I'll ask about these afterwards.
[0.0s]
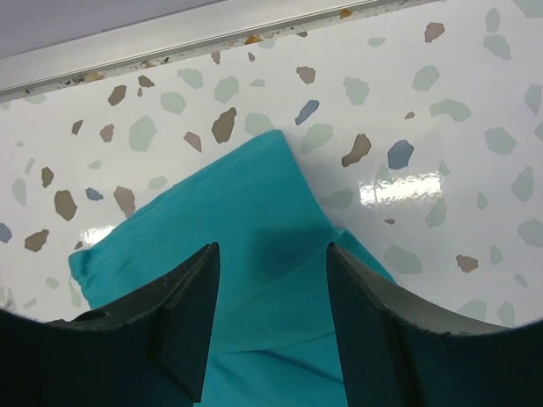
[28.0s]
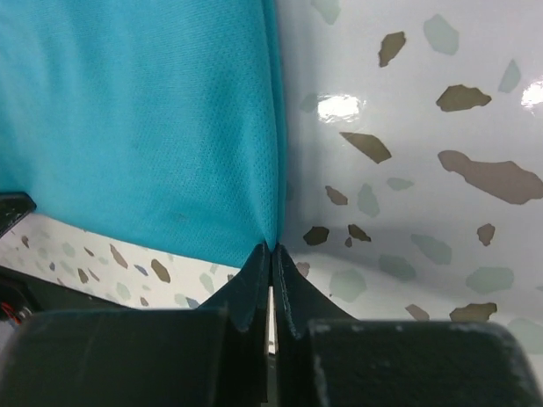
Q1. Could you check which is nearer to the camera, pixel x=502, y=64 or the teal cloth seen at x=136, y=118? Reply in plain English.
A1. Pixel x=502, y=64 sits closer.

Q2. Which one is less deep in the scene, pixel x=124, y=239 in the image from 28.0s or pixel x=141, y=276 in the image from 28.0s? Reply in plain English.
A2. Pixel x=124, y=239 in the image from 28.0s is the nearer one.

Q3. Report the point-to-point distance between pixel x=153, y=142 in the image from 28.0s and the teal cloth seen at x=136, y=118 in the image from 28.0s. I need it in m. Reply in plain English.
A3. Roughly 0.013 metres.

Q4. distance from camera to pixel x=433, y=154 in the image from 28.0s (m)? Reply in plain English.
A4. The camera is 0.109 metres from pixel x=433, y=154 in the image from 28.0s.

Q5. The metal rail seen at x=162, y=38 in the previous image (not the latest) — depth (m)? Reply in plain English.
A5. That's 0.199 metres.

